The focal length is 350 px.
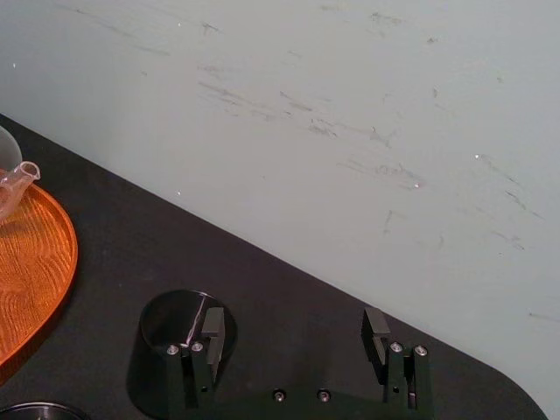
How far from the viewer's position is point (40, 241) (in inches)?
12.64

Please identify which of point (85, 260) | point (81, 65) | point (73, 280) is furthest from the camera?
point (81, 65)

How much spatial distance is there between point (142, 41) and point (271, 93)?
174mm

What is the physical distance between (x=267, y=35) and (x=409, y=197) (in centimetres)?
23.3

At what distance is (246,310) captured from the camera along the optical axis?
1.130 ft

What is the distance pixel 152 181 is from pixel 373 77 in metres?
0.312

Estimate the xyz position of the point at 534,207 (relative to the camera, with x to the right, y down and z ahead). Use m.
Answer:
(0.256, -0.008, 0.346)

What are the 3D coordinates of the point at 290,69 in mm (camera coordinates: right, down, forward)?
(10, -157, 370)

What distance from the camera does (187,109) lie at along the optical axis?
0.422 m

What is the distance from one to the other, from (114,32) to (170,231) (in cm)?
25.4

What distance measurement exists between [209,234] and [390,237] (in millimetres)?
220

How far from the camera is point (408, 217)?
38.6 centimetres

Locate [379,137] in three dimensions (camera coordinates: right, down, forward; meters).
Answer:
(0.104, -0.083, 0.366)

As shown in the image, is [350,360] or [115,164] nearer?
[350,360]

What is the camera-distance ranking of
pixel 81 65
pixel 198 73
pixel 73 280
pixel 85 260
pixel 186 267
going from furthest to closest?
1. pixel 81 65
2. pixel 198 73
3. pixel 186 267
4. pixel 85 260
5. pixel 73 280

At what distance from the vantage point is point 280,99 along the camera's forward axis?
15.11 inches

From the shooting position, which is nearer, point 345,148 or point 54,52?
point 345,148

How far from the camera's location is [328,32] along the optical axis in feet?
1.136

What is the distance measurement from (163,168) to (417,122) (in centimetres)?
31.9

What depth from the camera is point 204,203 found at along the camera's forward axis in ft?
1.508

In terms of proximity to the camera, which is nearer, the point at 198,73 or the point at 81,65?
the point at 198,73

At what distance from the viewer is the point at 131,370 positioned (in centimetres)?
23.0

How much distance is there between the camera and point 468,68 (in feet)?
1.053
